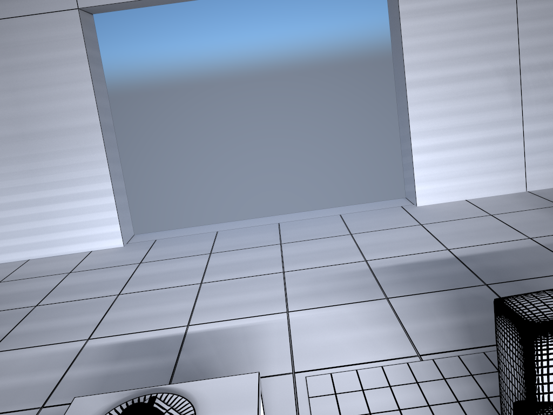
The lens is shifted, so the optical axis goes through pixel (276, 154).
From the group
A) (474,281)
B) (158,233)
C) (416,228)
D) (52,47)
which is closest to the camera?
(474,281)

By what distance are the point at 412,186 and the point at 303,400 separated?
293 centimetres

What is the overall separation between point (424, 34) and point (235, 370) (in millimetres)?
3311

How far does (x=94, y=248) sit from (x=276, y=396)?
3.01 m

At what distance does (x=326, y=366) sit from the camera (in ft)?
7.49

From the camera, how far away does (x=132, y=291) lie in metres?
3.48

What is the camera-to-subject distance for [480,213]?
163 inches

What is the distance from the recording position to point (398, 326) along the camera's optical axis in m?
2.54

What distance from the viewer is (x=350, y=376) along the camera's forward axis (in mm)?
2177

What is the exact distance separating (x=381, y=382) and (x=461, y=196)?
2851 mm

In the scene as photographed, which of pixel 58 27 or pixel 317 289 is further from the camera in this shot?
pixel 58 27

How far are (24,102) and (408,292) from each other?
12.0 ft

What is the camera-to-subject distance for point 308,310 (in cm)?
284

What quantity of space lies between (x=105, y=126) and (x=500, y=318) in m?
3.84

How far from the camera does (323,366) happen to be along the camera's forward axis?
228cm

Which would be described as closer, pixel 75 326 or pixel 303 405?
pixel 303 405

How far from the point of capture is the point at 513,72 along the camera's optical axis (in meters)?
4.40

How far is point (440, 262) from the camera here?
3.25 m

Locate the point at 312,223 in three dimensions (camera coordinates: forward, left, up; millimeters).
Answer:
(4492, -339, -650)

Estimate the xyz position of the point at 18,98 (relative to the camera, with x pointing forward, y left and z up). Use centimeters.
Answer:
(432, 234, 51)

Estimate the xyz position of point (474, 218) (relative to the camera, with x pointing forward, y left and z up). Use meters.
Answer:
(4.04, -1.68, -0.54)

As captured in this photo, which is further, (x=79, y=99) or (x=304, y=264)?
(x=79, y=99)

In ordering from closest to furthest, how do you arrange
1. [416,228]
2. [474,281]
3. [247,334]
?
[247,334] < [474,281] < [416,228]
